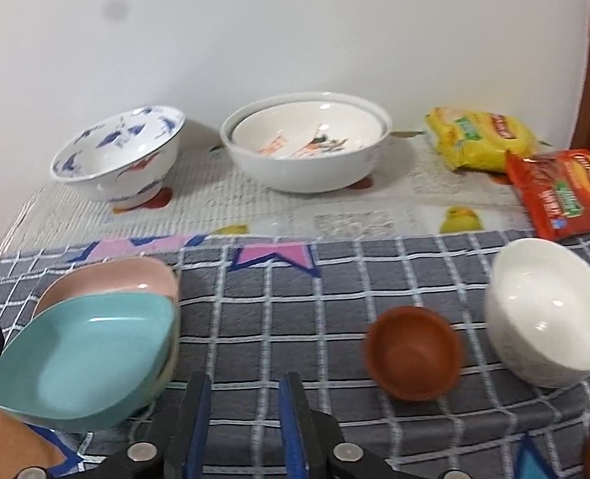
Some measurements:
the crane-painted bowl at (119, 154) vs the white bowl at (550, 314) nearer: The white bowl.
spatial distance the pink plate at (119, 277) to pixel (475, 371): 31.1 cm.
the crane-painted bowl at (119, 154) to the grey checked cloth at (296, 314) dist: 36.6 cm.
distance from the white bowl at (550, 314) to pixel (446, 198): 18.7 cm.
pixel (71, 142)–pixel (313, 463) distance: 50.8 cm.
